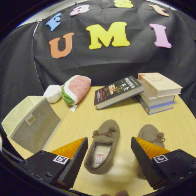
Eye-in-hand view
Operator: Guess how far the dark book at x=117, y=91 is from the lens. Give it in inches. Round it. Don't use digits.
Robot: Seventeen inches
Operator: Does the camera see point x=130, y=149 at a greater distance than point x=47, y=73? Answer yes or no.
Robot: No
Operator: Which is closer: the wooden table at x=180, y=122, the watermelon-slice plush at x=75, y=89?
Robot: The wooden table
Operator: Point x=118, y=42 is how far from the camera? Give it in inches. Round it. Don't use digits.
Robot: Twenty-two inches
